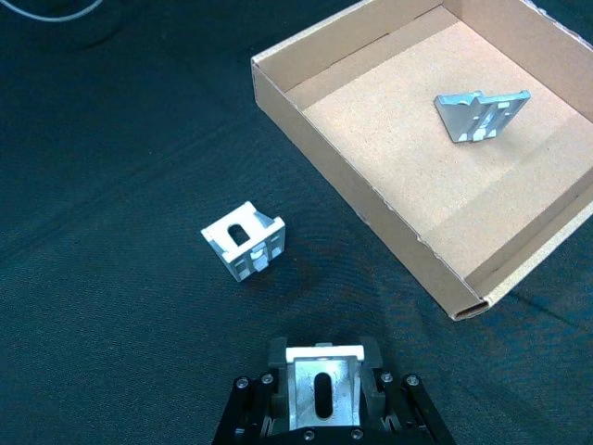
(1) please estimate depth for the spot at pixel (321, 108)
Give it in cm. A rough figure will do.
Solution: Roughly 27 cm
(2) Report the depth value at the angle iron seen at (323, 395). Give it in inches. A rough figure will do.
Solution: Roughly 6 in
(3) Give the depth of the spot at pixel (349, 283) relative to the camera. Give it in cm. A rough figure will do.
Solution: Roughly 22 cm
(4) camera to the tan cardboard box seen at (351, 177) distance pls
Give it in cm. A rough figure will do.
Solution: Roughly 21 cm
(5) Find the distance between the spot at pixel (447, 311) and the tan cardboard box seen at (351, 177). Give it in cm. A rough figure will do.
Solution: Roughly 9 cm
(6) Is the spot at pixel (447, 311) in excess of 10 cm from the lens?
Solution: Yes
